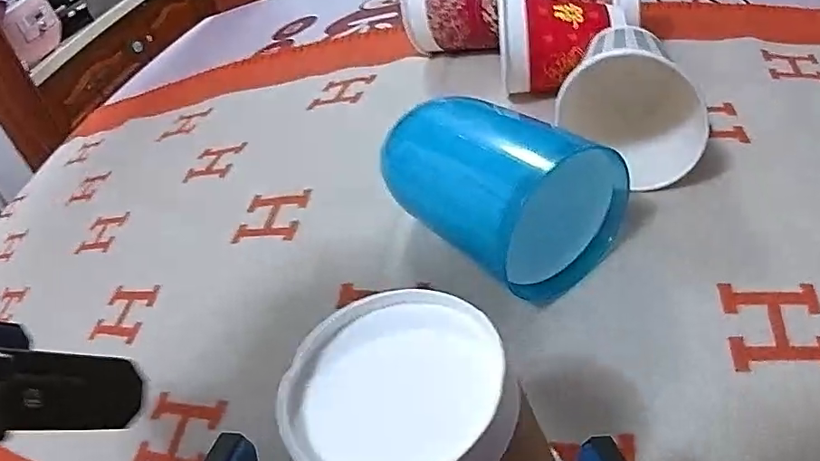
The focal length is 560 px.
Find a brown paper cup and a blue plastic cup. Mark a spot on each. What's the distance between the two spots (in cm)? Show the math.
Brown paper cup: at (403, 411), depth ≈ 12.2 cm
Blue plastic cup: at (529, 198), depth ≈ 19.6 cm
Difference across the image ≈ 7.6 cm
Depth difference = 19.6 − 12.2 = 7.4 cm
Total distance = √(difference across the image² + depth difference²) = √(7.6² + 7.4²) = 10.6 cm
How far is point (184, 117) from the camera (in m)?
0.508
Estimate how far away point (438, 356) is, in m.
0.128
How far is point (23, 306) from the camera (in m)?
0.372
